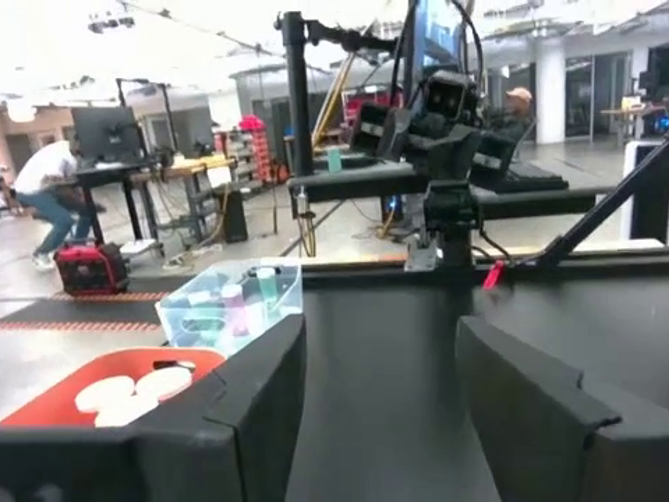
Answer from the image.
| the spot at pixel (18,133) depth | 5.0 m |
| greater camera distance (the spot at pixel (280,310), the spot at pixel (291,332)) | The spot at pixel (280,310) |
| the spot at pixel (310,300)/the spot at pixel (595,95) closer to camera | The spot at pixel (310,300) |
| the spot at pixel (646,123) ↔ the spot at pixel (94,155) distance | 5.3 m |
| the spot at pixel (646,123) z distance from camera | 4.4 m |
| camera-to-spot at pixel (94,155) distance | 4.1 m |
